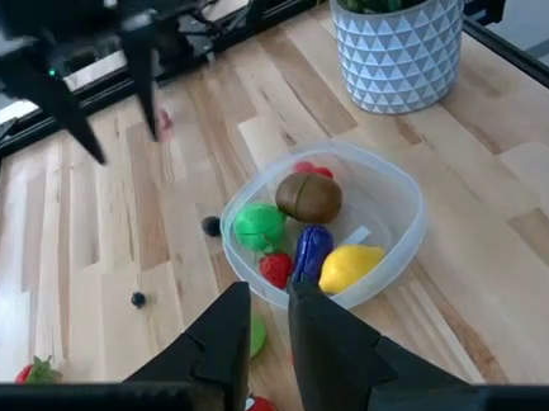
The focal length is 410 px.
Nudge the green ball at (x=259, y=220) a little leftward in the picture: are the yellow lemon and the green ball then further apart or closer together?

further apart

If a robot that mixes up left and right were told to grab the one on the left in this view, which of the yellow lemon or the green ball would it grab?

the yellow lemon

